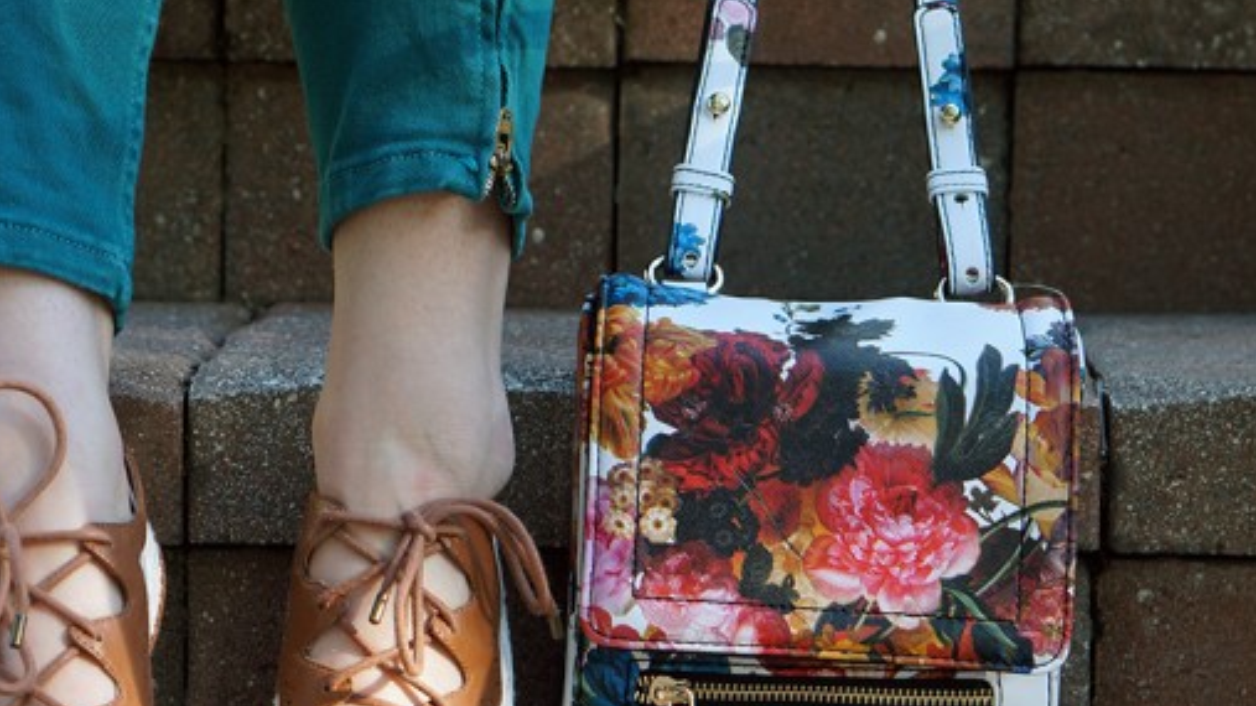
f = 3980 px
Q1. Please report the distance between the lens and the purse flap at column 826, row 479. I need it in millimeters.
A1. 1343

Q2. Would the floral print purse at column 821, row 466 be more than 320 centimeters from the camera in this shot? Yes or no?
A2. No.

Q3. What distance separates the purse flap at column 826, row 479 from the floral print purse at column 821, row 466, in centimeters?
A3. 0.5

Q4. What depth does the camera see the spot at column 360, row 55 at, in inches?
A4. 52.1

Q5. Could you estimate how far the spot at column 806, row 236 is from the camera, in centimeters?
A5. 162.7

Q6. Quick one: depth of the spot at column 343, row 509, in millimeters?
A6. 1356

